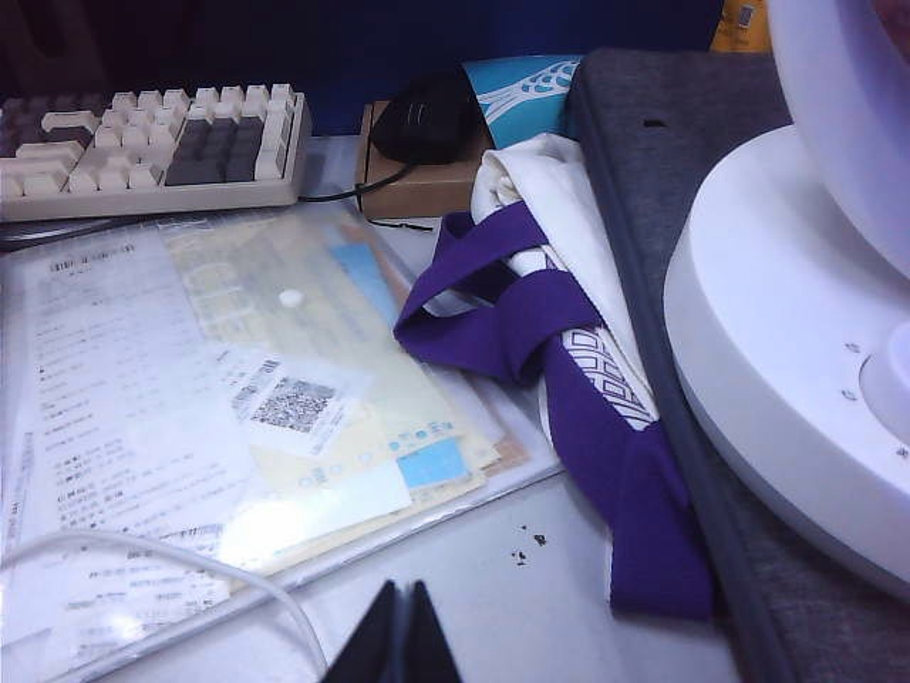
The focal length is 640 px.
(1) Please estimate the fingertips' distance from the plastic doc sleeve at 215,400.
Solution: I'd put it at 22.5 cm.
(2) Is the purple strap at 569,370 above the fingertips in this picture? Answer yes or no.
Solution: Yes.
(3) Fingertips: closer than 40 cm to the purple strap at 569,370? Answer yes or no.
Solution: yes
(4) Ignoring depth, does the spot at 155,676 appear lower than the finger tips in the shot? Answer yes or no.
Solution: Yes.
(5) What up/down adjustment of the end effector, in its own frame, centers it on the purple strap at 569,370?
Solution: The TCP, moving up or down in the gripper's own frame to center on the purple strap at 569,370, needs to go 6.7 cm down.
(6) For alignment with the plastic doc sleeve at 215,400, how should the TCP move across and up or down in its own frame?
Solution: It's 10.7 cm to the left and 9.6 cm down in the gripper's frame.
